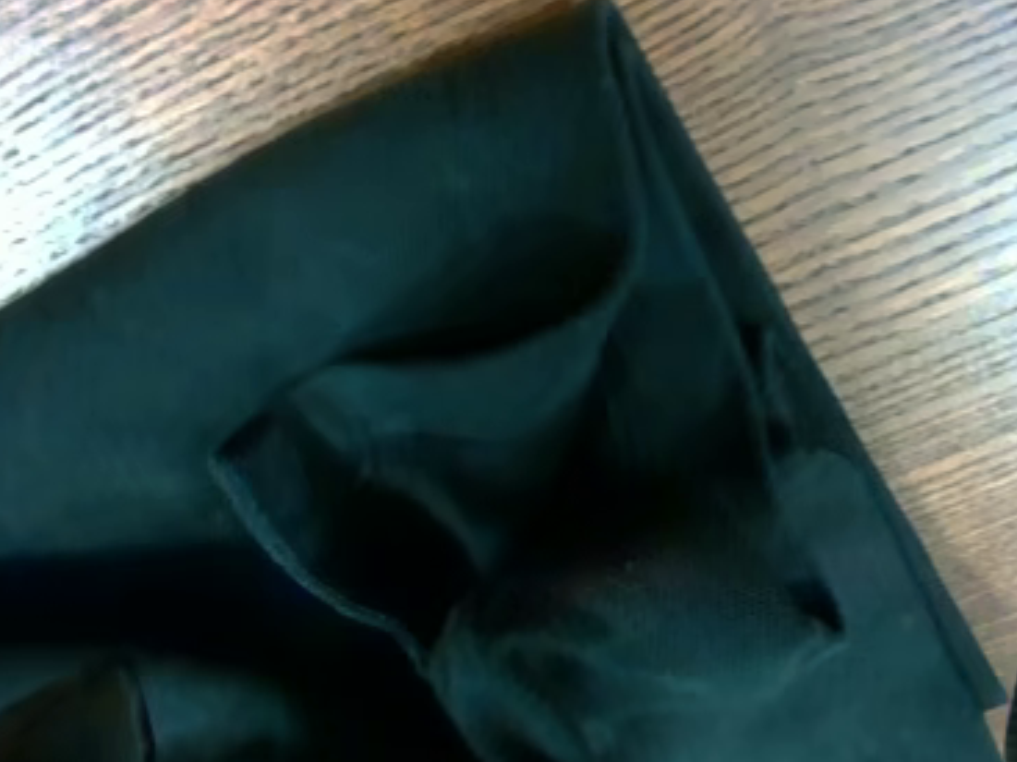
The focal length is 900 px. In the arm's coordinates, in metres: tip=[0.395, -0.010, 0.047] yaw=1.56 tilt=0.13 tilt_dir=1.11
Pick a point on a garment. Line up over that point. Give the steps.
Garment: at (394, 455)
Where the gripper would land: (559, 441)
Offset right in the picture ≈ -0.025 m
Offset up in the picture ≈ 0.000 m
Picture right, in the arm's axes = (cos(yaw), sin(yaw)) = (cos(1.56), sin(1.56)) = (0.011, 1.000)
Picture up, in the arm's axes = (-sin(yaw), cos(yaw)) = (-1.000, 0.011)
Move = offset right × picture right + offset up × picture up = -0.025 × (0.011, 1.000) + 0.000 × (-1.000, 0.011) = (0.000, -0.025) m
Goal = tip + move = (0.395, -0.010) + (0.000, -0.025) = (0.395, -0.035) m
Distance to move = √(0.000² + (-0.025)²) = 0.025 m
Already lined up (within 0.02 m)? 0.025 ≥ 0.02, so no
